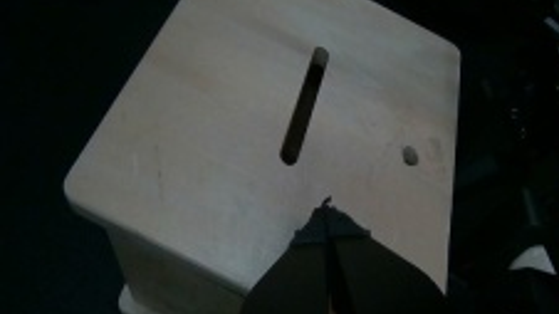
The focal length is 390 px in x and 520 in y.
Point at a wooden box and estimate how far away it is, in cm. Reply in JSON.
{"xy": [186, 176], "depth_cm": 15.1}
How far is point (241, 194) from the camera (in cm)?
15.3
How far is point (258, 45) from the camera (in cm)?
18.7
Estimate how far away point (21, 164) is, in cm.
24.7
